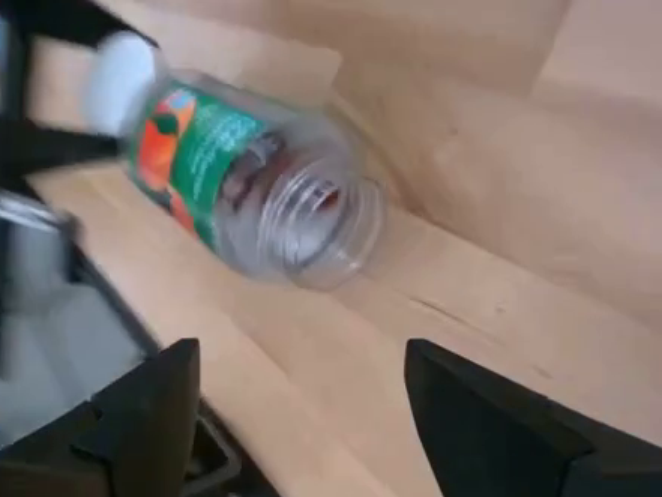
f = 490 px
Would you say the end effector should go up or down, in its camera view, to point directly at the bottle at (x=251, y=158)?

Up.

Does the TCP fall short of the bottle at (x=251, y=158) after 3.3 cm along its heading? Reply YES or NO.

YES.

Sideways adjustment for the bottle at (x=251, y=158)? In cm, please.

Left 1.4 cm.

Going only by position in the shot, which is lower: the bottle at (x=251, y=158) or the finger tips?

The finger tips.

